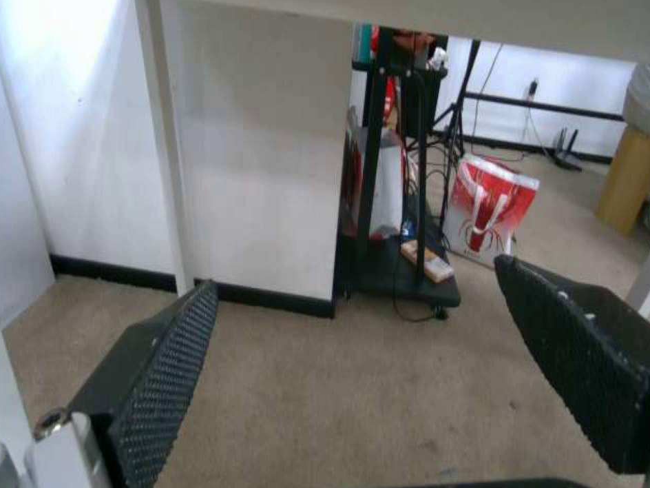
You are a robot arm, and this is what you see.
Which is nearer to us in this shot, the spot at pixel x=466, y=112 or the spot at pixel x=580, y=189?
the spot at pixel x=580, y=189
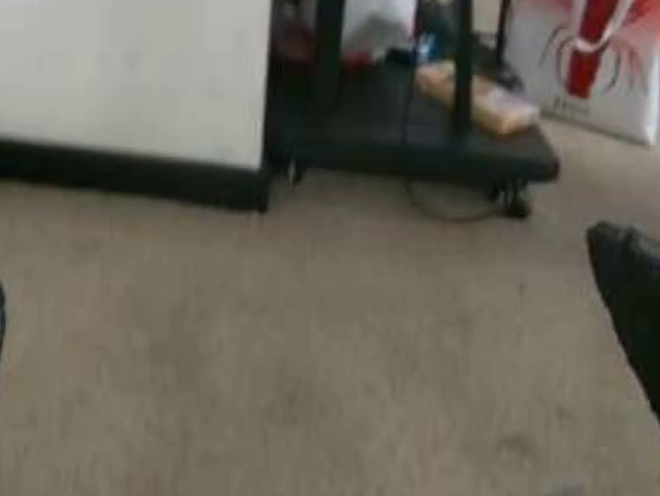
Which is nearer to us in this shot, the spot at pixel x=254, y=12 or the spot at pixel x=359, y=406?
the spot at pixel x=359, y=406
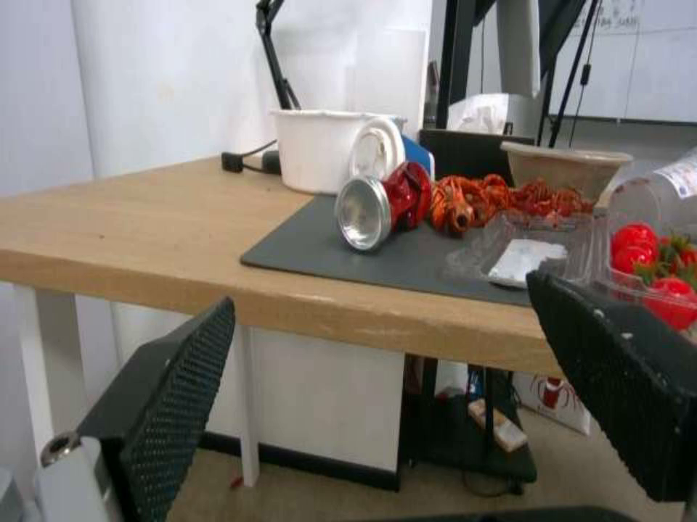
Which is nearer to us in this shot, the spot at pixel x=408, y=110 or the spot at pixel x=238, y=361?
the spot at pixel x=408, y=110
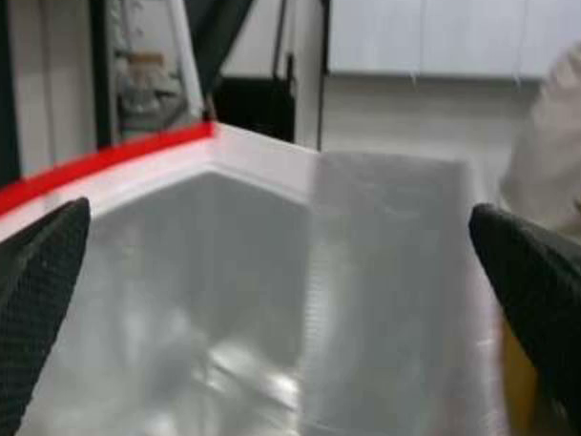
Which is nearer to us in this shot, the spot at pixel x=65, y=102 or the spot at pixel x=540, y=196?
the spot at pixel x=65, y=102
